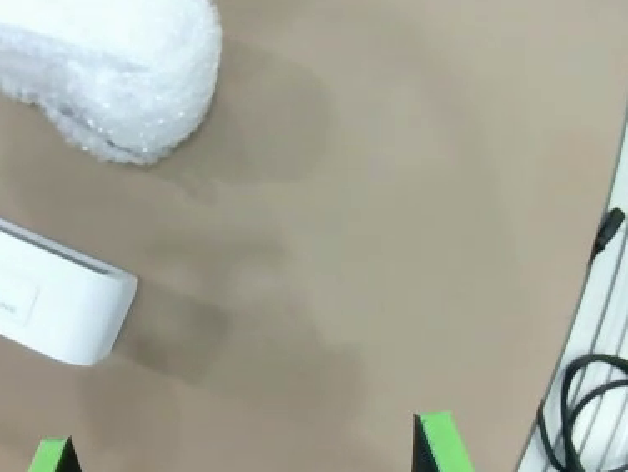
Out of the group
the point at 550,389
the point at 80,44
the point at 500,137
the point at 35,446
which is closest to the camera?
the point at 80,44

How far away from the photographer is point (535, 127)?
1.246ft

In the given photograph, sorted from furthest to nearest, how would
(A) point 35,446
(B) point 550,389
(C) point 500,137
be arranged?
(B) point 550,389, (C) point 500,137, (A) point 35,446

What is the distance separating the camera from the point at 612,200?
526 millimetres

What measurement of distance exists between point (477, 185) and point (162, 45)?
0.683 ft

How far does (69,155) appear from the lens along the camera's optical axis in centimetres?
34.4

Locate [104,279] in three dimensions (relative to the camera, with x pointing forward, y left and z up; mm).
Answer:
(275, 99, -20)

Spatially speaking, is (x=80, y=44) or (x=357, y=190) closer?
(x=80, y=44)

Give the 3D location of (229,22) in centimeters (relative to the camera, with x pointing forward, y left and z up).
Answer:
(36.1, 5.0, 13.4)

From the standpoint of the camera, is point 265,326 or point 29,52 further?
point 265,326

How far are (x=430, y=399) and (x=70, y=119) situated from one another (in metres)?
0.26

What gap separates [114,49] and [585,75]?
1.015 ft

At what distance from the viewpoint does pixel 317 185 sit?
0.36 m

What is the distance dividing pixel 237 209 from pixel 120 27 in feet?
0.42

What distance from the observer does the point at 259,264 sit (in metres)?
0.35

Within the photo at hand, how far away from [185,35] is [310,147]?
113 mm

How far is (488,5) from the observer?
0.38m

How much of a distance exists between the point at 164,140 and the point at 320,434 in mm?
192

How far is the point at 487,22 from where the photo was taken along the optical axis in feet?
1.25

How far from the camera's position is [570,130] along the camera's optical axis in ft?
1.26

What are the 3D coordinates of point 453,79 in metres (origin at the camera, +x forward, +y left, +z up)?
(0.375, -0.091, 0.100)

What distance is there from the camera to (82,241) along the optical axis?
341 millimetres

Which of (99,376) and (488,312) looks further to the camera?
(488,312)
